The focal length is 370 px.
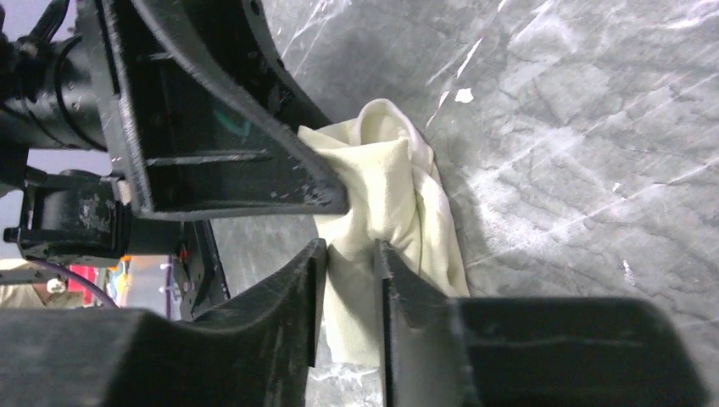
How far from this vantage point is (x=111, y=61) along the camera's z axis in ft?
0.440

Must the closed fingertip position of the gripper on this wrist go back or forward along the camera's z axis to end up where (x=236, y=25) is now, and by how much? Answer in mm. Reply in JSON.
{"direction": "forward", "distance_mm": 27}

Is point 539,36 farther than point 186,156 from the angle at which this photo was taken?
No

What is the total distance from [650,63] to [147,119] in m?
0.168

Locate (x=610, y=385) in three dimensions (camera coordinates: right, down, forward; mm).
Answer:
(20, 15, 30)

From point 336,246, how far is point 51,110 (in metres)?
0.148

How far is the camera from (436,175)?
6.13 inches

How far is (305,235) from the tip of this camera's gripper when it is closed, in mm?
94

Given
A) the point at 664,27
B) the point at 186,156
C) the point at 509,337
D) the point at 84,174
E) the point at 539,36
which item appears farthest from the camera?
the point at 84,174

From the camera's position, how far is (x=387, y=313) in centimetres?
8.5

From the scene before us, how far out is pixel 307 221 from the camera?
0.779ft

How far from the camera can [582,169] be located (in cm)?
11.3

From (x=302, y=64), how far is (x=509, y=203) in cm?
18.9

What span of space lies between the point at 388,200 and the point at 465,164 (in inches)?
1.36

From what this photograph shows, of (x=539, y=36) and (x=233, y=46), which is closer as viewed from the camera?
(x=539, y=36)

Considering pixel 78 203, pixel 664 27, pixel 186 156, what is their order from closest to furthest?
pixel 664 27
pixel 186 156
pixel 78 203

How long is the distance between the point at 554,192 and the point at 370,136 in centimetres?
8.0

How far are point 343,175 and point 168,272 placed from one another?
0.449 metres

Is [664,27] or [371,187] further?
[371,187]

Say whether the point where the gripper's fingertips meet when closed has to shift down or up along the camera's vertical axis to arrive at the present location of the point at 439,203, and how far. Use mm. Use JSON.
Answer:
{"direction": "up", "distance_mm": 18}

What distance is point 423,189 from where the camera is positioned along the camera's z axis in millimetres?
146

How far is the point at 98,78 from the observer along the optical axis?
0.138m

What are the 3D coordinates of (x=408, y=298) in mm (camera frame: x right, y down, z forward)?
(10, 23, 86)

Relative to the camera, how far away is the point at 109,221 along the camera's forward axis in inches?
13.95

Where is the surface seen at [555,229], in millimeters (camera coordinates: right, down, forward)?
(61, 9, 118)

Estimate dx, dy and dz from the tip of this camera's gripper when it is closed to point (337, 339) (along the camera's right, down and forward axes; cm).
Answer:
(-0.6, 4.0, 0.8)

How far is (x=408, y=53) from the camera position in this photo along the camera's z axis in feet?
0.584
